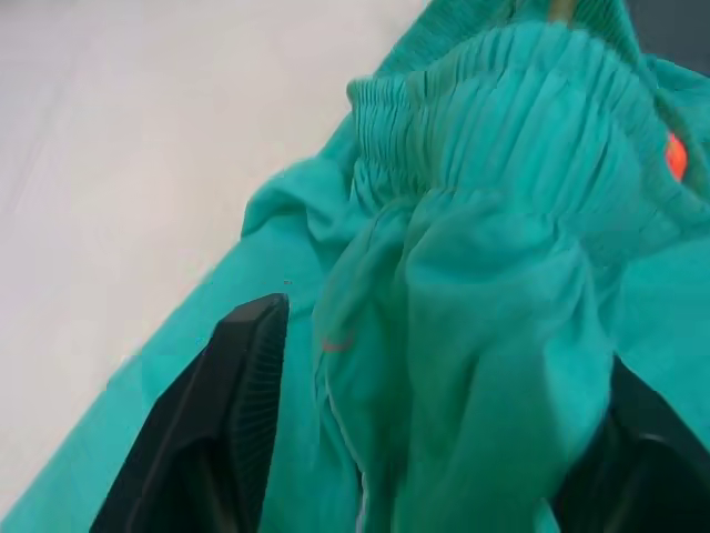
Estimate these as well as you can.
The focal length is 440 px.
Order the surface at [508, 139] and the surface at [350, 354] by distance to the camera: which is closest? surface at [508, 139]
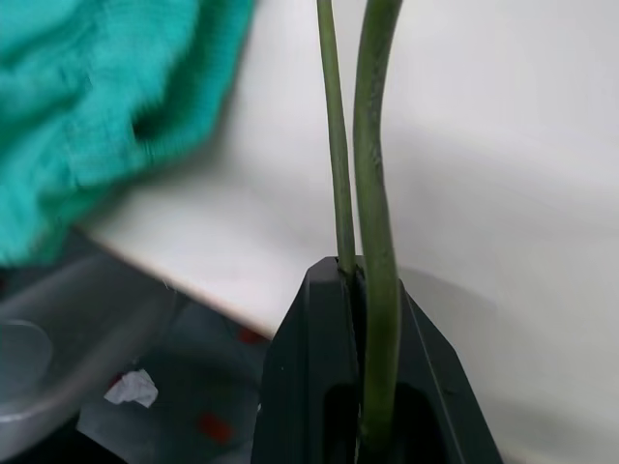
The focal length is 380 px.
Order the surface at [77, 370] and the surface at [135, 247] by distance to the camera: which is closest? surface at [135, 247]
